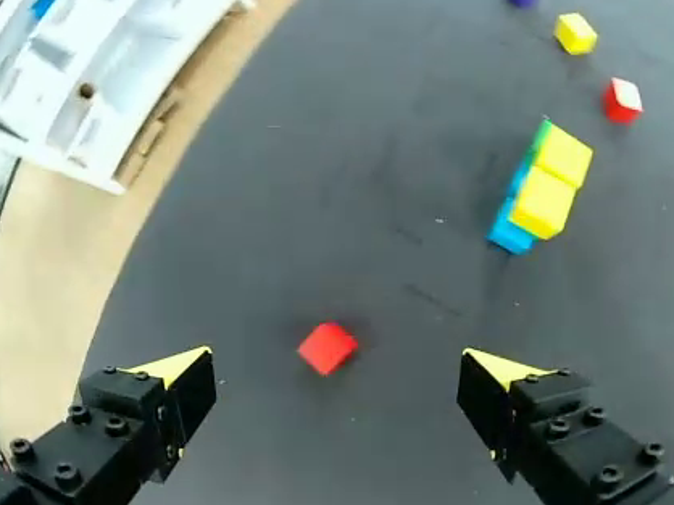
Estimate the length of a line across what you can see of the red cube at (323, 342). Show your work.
Actual size ≈ 3.6 cm
Edges: (311, 330), (344, 363)
Size in pixels = √((344 − 311)² + (363 − 330)²) = 47 px
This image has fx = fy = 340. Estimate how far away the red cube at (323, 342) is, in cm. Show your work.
Distance from the camera = focal length × actual size / size in pixels = 340 × 3.6 / 47 = 26.0 cm
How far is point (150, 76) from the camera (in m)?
1.230
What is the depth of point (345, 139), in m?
0.311
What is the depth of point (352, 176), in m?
0.301
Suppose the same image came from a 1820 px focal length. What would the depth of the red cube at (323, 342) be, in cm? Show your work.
Distance from the camera = focal length × actual size / size in pixels = 1820 × 3.6 / 47 = 139.4 cm
